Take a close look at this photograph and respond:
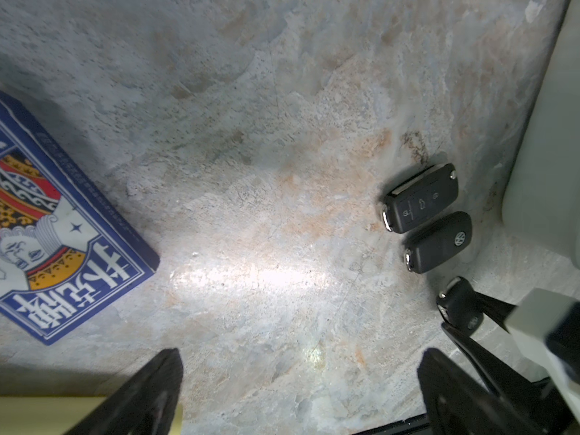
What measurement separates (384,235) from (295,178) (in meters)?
0.089

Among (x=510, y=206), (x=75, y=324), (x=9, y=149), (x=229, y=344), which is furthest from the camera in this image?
(x=510, y=206)

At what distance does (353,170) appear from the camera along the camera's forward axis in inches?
6.76

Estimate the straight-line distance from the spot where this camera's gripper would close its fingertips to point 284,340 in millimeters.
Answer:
104

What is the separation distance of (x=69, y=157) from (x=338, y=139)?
144 millimetres

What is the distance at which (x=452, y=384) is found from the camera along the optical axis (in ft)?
0.234

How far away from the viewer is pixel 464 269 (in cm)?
24.1

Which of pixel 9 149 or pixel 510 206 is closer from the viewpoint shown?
pixel 9 149

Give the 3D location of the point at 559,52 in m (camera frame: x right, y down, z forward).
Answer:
(0.225, -0.130, 0.197)

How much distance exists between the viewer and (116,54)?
11.6cm

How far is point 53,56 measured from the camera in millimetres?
110

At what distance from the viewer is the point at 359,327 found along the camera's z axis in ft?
0.702

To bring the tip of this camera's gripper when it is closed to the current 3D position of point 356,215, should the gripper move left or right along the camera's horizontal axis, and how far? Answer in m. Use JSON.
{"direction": "right", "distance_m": 0.047}

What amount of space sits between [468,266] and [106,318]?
0.305 meters

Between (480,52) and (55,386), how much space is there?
351 millimetres

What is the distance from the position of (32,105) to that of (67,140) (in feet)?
0.055

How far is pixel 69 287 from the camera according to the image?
117mm

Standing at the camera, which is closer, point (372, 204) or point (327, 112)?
point (327, 112)

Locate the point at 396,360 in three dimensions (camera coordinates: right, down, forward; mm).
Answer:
(109, 137, 244)

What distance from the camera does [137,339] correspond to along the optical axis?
0.154 m

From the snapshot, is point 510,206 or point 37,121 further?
point 510,206

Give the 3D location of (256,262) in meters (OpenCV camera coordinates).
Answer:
(-0.022, 0.029, 0.166)

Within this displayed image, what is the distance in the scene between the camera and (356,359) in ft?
0.732

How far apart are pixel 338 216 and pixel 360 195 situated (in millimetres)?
22

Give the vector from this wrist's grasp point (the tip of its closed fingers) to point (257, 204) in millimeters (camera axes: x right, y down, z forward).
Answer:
(-24, -59, 61)

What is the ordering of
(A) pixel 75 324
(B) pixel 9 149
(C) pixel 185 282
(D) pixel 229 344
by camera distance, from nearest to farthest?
(B) pixel 9 149
(A) pixel 75 324
(C) pixel 185 282
(D) pixel 229 344

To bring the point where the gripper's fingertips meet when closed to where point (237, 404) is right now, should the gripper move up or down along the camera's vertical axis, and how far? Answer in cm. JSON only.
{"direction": "down", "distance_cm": 8.6}
